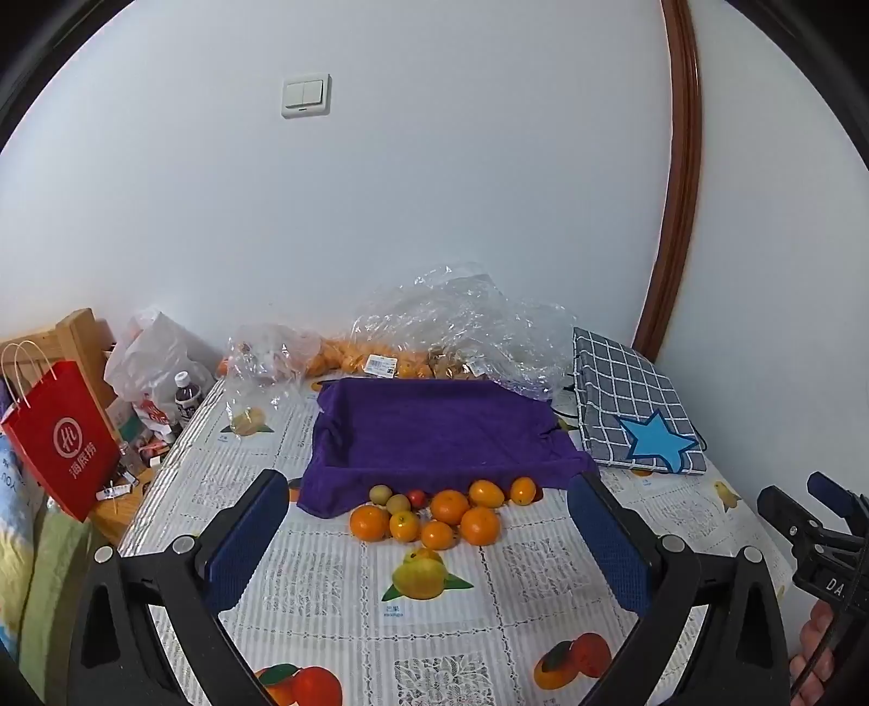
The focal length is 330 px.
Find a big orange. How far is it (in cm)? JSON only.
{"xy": [448, 508], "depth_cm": 33.9}
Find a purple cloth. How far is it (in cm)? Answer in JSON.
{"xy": [402, 435], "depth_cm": 47.5}
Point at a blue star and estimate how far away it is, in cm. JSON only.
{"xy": [653, 437], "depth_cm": 46.3}
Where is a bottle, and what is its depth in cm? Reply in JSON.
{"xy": [188, 395], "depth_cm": 50.6}
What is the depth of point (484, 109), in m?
0.463
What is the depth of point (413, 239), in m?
0.597
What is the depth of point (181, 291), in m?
0.584
